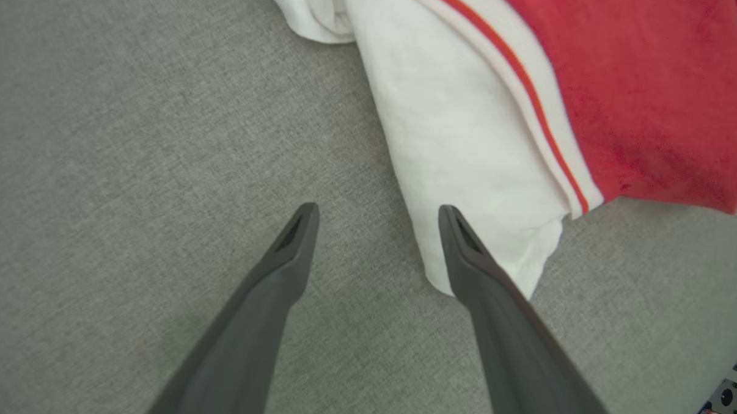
The picture puts the spot at [439, 242] at a depth of 12.0 cm.
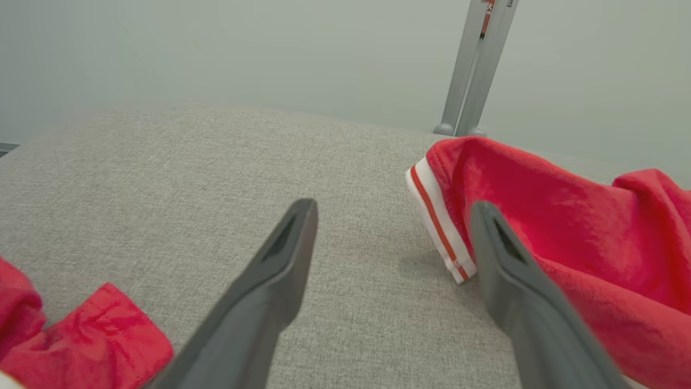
The picture puts the spot at [520, 215] at a depth of 19.0 cm.
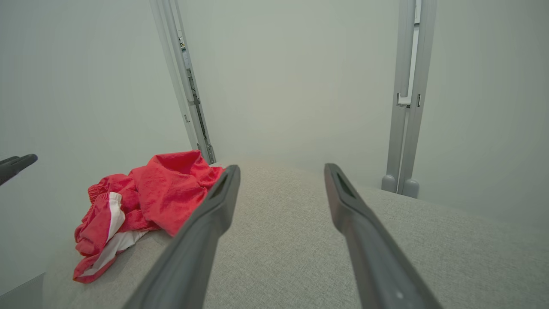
The picture puts the spot at [254, 135] at a depth of 106.2 cm.
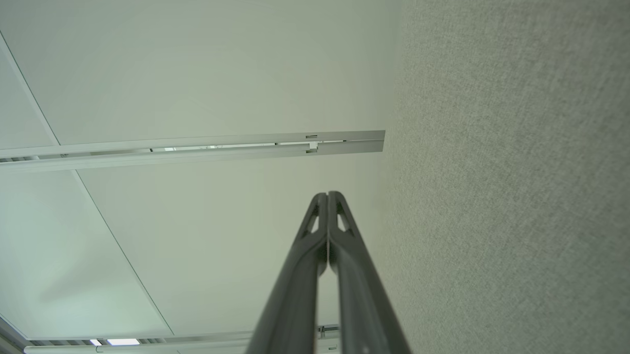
The picture puts the spot at [72, 352] at a depth of 131.8 cm.
